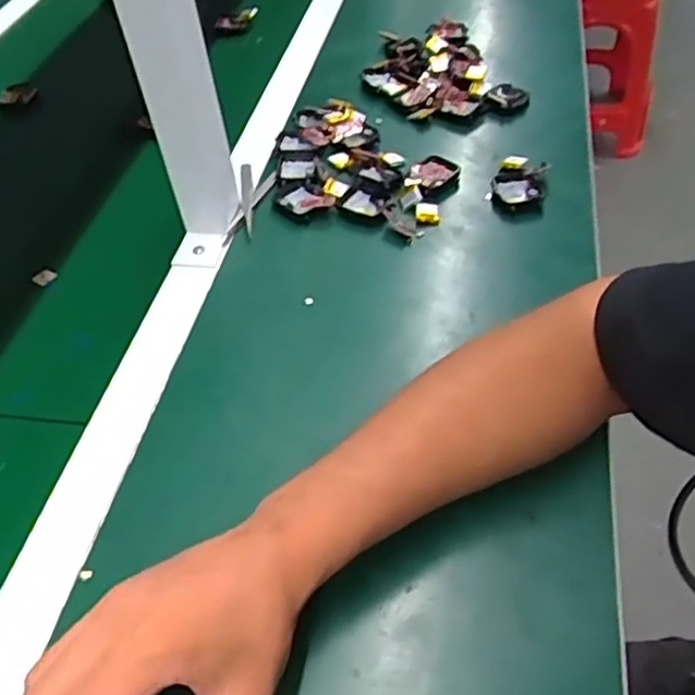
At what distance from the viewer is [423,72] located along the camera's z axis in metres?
0.695

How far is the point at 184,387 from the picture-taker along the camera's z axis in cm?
48.3

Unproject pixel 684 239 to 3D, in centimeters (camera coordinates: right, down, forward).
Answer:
(63.9, -20.6, 132.5)

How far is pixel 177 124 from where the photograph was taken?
52.1 centimetres

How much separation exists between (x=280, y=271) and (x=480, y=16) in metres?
0.434

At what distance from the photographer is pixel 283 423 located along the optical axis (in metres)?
0.476

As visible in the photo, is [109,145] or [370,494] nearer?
[370,494]

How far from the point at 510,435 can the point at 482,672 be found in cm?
12.0

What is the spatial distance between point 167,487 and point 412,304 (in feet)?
0.707

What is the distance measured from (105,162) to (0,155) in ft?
0.378

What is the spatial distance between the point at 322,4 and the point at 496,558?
101.7 cm

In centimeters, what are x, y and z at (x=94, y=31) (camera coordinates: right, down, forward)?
(-25.0, -31.3, 69.0)

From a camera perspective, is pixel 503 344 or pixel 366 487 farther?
pixel 503 344

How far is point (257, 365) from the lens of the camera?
0.494 meters

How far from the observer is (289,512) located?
13.52 inches

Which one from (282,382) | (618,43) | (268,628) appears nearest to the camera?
(268,628)

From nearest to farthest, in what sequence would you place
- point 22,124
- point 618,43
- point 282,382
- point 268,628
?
point 268,628 → point 282,382 → point 22,124 → point 618,43

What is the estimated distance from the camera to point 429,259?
1.803 feet

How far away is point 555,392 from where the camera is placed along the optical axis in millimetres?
375

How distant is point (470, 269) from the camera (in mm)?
538

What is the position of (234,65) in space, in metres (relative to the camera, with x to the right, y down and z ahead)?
(-0.138, -0.345, 0.856)

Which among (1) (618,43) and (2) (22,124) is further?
(1) (618,43)

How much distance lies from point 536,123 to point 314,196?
0.236 metres
